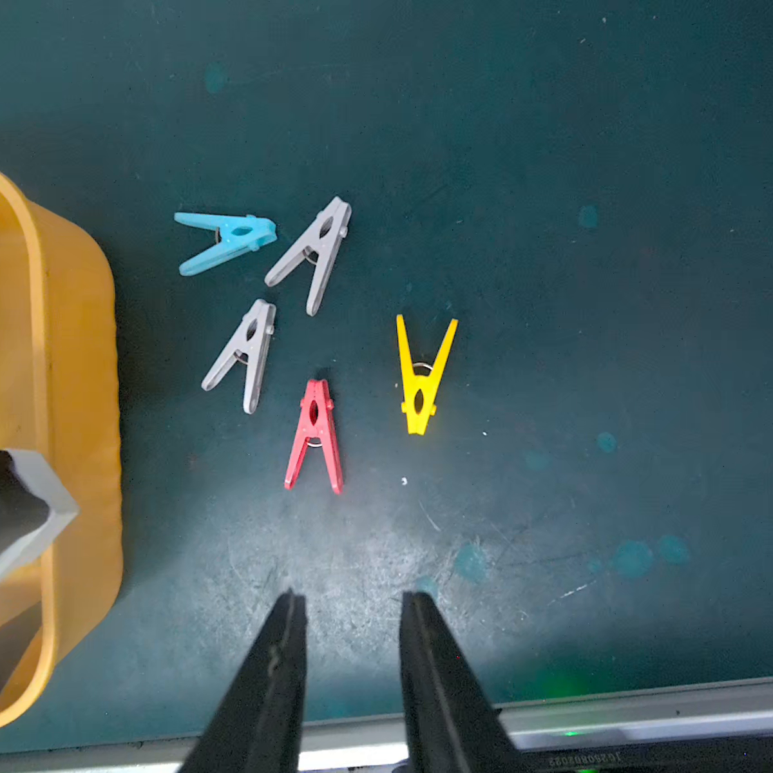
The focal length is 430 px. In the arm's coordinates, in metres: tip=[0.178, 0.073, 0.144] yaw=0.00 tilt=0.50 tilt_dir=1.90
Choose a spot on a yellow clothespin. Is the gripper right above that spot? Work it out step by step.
Yellow clothespin: at (417, 384)
Spot straight below the gripper: (386, 486)
Offset right in the picture: about 0.016 m
Offset up in the picture: about 0.051 m
Picture right, in the arm's axes = (cos(yaw), sin(yaw)) = (cos(0.00), sin(0.00)) = (1.000, 0.000)
Picture up, in the arm's axes = (-sin(yaw), cos(yaw)) = (0.000, 1.000)
Move = offset right * picture right + offset up * picture up = 0.016 * (1.000, 0.000) + 0.051 * (0.000, 1.000) = (0.016, 0.051) m
Target = tip + move = (0.178, 0.073) + (0.016, 0.051) = (0.194, 0.124) m
Length of the move = sqrt(0.016^2 + 0.051^2) = 0.053 m
Lined up (within 0.02 m)? 0.053 >= 0.02, so no
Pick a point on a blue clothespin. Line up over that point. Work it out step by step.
Blue clothespin: at (246, 234)
Spot straight below the gripper: (386, 486)
Offset right in the picture: about -0.078 m
Offset up in the picture: about 0.127 m
Picture right, in the arm's axes = (cos(yaw), sin(yaw)) = (cos(0.00), sin(0.00)) = (1.000, 0.000)
Picture up, in the arm's axes = (-sin(yaw), cos(yaw)) = (0.000, 1.000)
Move = offset right * picture right + offset up * picture up = -0.078 * (1.000, 0.000) + 0.127 * (0.000, 1.000) = (-0.078, 0.127) m
Target = tip + move = (0.178, 0.073) + (-0.078, 0.127) = (0.100, 0.200) m
Length of the move = sqrt((-0.078)^2 + 0.127^2) = 0.149 m
Lined up before the move (within 0.02 m)? 0.149 >= 0.02, so no
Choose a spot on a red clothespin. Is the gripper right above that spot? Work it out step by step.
Red clothespin: at (314, 428)
Spot straight below the gripper: (386, 486)
Offset right in the picture: about -0.038 m
Offset up in the picture: about 0.029 m
Picture right, in the arm's axes = (cos(yaw), sin(yaw)) = (cos(0.00), sin(0.00)) = (1.000, 0.000)
Picture up, in the arm's axes = (-sin(yaw), cos(yaw)) = (0.000, 1.000)
Move = offset right * picture right + offset up * picture up = -0.038 * (1.000, 0.000) + 0.029 * (0.000, 1.000) = (-0.038, 0.029) m
Target = tip + move = (0.178, 0.073) + (-0.038, 0.029) = (0.140, 0.102) m
Length of the move = sqrt((-0.038)^2 + 0.029^2) = 0.048 m
Lined up (within 0.02 m)? 0.048 >= 0.02, so no
